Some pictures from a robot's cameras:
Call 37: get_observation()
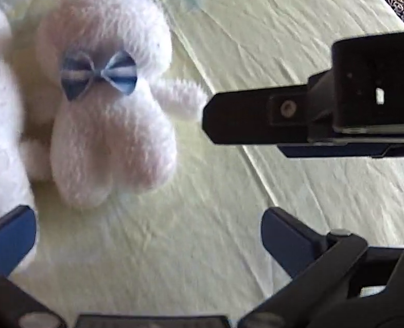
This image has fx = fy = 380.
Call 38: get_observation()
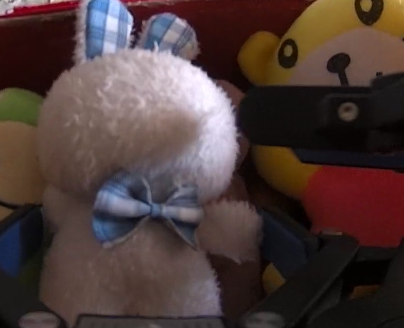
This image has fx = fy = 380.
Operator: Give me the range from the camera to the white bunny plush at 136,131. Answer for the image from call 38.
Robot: 0.114 m
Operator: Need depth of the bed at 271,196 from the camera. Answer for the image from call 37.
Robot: 0.213 m
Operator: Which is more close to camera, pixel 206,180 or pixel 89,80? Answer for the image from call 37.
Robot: Pixel 89,80
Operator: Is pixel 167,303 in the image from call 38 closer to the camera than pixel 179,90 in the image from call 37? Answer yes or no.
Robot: Yes
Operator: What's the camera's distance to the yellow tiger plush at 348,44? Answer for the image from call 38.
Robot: 0.166 m
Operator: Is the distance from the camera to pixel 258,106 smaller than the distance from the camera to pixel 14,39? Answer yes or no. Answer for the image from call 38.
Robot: Yes
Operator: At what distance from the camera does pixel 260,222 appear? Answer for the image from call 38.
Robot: 0.139 m
